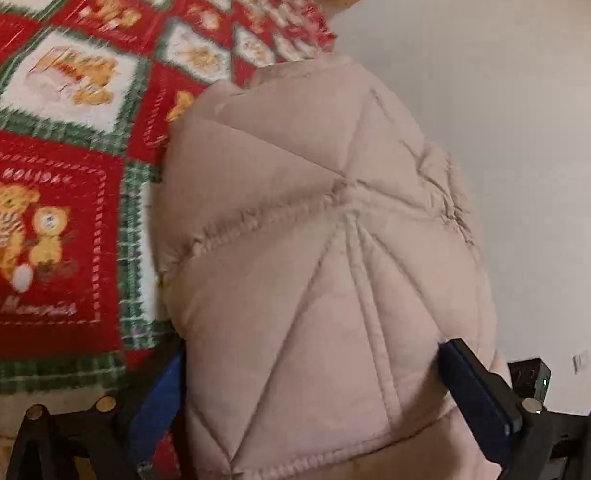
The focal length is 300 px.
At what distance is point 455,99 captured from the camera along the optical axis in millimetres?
1287

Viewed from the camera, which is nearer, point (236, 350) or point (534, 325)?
point (236, 350)

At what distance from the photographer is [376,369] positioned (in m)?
0.092

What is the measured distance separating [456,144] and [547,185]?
0.498 metres

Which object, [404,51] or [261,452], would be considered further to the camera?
[404,51]

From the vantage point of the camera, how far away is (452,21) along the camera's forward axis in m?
1.285

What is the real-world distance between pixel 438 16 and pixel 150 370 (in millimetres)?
2142

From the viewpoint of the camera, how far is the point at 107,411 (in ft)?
0.198

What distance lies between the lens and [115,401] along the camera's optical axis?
0.065m

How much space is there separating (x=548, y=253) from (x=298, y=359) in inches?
54.32

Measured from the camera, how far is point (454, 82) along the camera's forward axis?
1.293 meters

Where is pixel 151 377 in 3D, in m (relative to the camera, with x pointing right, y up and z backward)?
(-0.046, -0.042, -0.079)

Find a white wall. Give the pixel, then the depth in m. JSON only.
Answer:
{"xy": [530, 116], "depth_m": 1.032}

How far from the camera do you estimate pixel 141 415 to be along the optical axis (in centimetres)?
6.4

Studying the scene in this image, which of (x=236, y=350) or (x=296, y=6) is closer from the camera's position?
(x=236, y=350)

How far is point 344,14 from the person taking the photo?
133.0cm

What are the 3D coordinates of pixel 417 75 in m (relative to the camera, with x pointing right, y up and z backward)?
(0.673, 0.954, -1.430)

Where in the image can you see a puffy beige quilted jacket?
(328,237)
